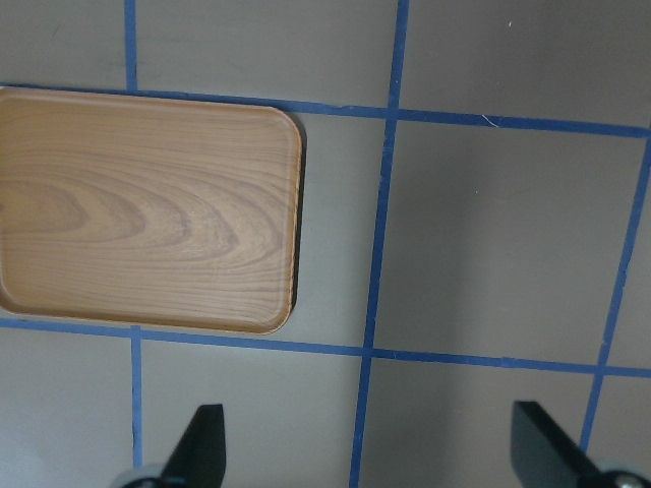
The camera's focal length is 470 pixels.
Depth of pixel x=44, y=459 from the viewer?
533 millimeters

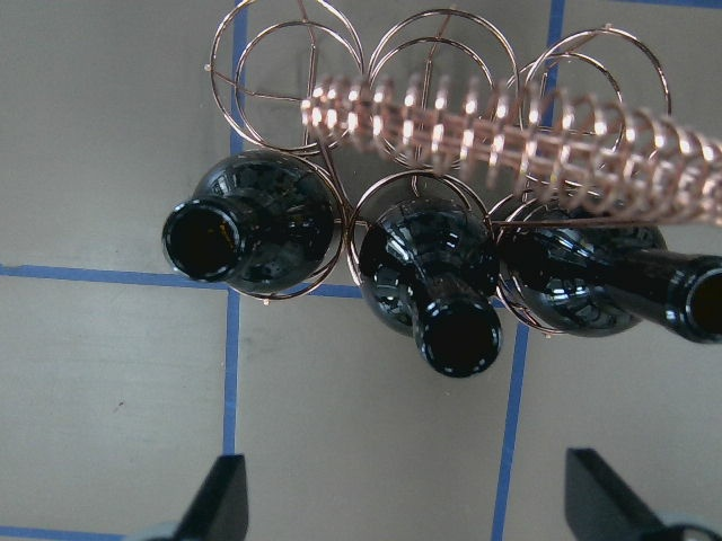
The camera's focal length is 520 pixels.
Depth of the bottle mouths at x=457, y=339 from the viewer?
170 millimeters

